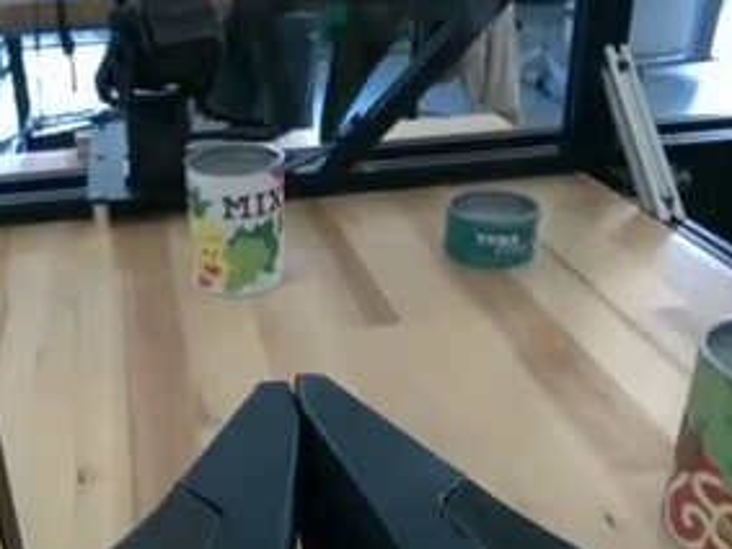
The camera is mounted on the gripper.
depth to point 663,470 - 16.0 in.
depth offset point 477,244 relative to point 647,343 - 3.0 in.
d_depth(point 60,172, point 407,516) - 23.9 in.
camera range to point 609,475 - 15.9 in.
